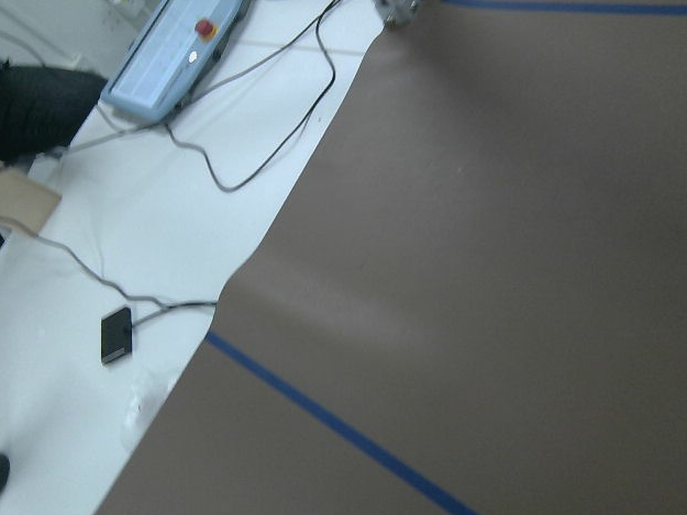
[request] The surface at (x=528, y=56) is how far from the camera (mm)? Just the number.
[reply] 419
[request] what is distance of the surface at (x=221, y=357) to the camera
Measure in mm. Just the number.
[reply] 403
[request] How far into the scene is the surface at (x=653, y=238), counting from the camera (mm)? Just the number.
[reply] 327
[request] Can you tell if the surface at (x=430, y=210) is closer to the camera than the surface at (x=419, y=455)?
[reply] No.
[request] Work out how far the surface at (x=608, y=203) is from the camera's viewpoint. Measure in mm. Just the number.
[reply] 346
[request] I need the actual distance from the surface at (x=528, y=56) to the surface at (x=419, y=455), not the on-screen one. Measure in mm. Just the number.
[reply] 324
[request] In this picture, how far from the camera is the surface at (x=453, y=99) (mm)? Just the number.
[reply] 428
